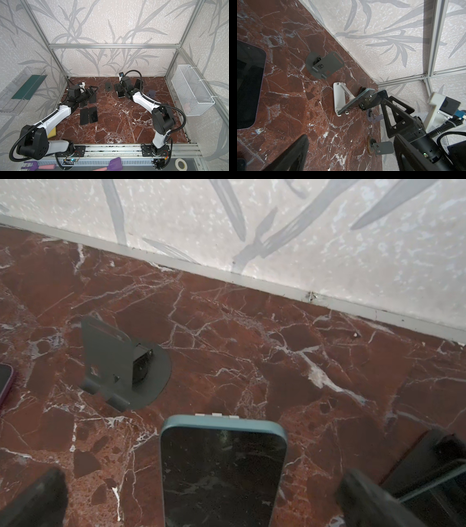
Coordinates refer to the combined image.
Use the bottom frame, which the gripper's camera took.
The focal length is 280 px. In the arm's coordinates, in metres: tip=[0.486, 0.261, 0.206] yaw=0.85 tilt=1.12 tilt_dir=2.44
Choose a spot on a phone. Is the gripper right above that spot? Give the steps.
Phone: pixel (221, 493)
Spot straight below the gripper: (203, 512)
Offset right in the image ≈ 0.012 m
Offset up in the image ≈ 0.008 m
Image right, in the arm's axes = (cos(yaw), sin(yaw)) = (cos(0.85), sin(0.85)) = (0.660, 0.751)
Image up, in the arm's axes = (-sin(yaw), cos(yaw)) = (-0.751, 0.660)
Move = offset right * image right + offset up * image up = 0.012 * (0.660, 0.751) + 0.008 * (-0.751, 0.660) = (0.002, 0.014) m
Goal = tip + move = (0.486, 0.261) + (0.002, 0.014) = (0.488, 0.275) m
Length of the move = sqrt(0.002^2 + 0.014^2) = 0.014 m
Lined up (within 0.02 m)? 0.014 < 0.02, so yes
